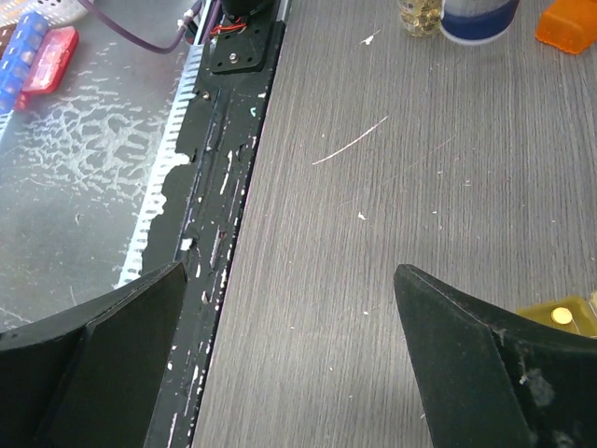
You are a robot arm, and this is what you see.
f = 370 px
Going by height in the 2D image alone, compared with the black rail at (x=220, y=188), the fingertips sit lower.
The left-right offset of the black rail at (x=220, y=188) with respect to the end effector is 7.2 cm to the left.
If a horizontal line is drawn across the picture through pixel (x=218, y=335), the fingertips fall above it.
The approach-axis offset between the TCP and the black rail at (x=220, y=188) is 18.8 cm.
